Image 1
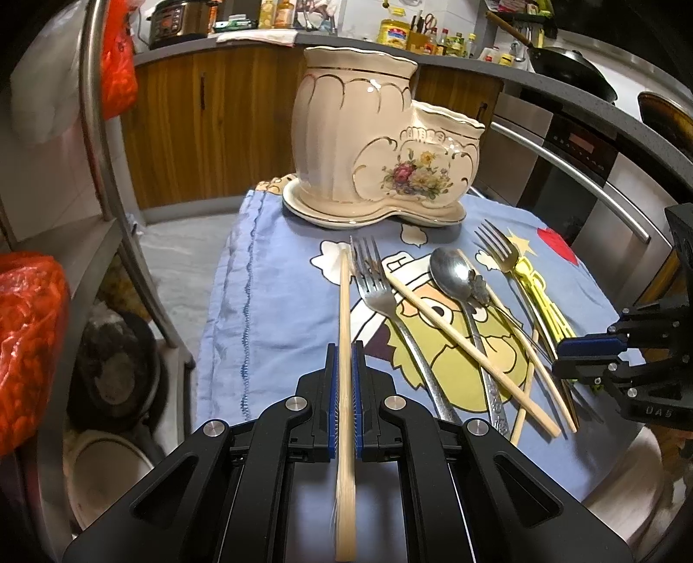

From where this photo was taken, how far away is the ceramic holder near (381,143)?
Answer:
0.164 meters
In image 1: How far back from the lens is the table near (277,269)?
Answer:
0.184 meters
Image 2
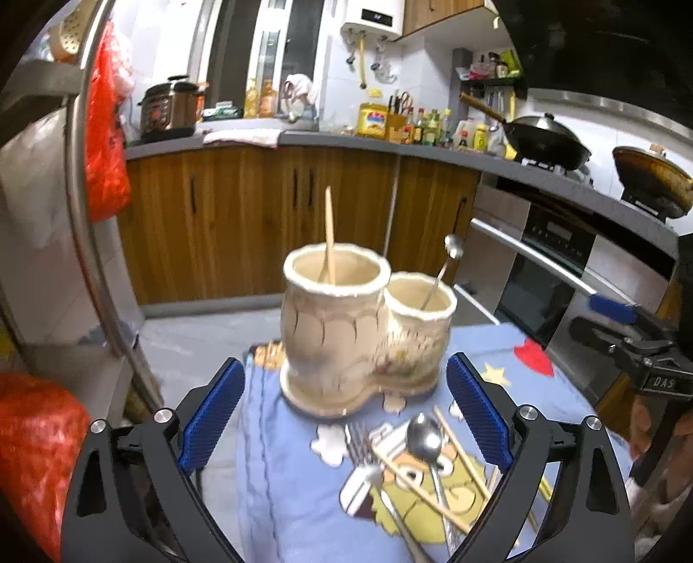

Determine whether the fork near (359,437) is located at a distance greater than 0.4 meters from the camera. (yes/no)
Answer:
No
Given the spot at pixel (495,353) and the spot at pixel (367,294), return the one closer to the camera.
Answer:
The spot at pixel (367,294)
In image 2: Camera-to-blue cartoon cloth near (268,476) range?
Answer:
0.182 meters
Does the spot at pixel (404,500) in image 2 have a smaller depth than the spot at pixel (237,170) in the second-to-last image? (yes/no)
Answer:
Yes
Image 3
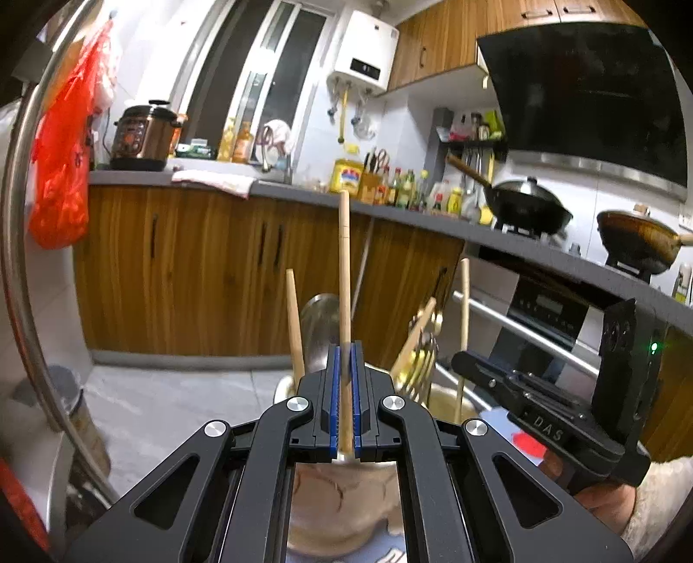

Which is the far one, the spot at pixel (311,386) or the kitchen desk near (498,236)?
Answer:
The kitchen desk near (498,236)
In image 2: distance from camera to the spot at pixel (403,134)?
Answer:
1.259 meters
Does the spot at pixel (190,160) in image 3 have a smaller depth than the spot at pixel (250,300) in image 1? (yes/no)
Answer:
No
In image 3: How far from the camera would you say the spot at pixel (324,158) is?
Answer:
1.405 meters
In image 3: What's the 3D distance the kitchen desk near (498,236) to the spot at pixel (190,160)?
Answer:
1.424 meters
